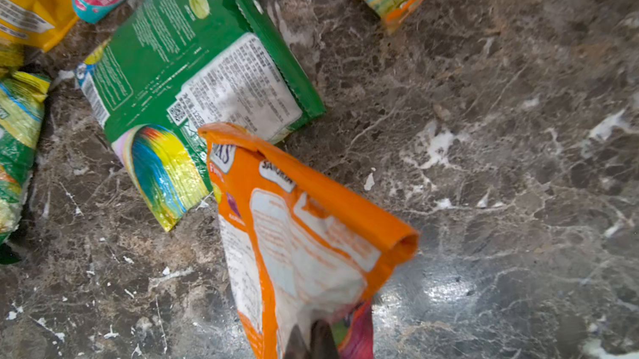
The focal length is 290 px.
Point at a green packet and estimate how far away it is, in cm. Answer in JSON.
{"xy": [197, 62], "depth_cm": 17.7}
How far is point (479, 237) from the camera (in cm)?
17.8
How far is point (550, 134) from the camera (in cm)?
16.7
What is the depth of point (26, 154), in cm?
22.9
